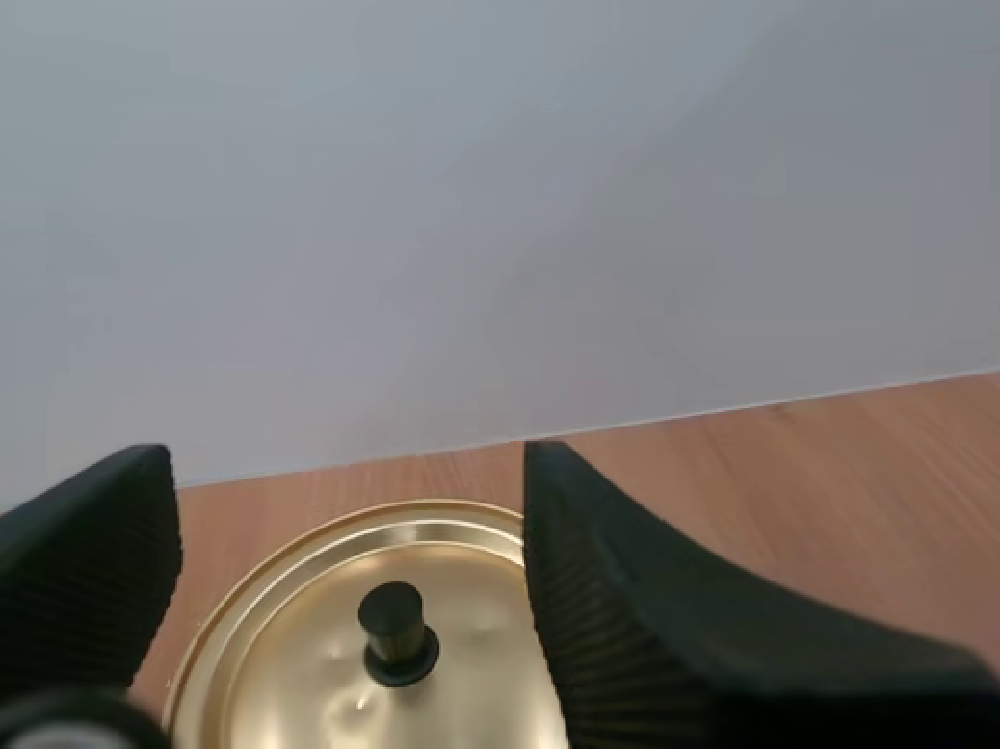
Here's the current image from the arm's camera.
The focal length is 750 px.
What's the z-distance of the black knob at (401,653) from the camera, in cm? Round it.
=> 25 cm.
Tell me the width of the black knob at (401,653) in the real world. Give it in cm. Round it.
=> 2 cm.
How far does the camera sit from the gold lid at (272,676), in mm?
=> 272 mm.
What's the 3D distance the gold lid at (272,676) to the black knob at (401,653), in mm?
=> 55 mm.
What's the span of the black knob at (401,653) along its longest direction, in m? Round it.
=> 0.03 m.
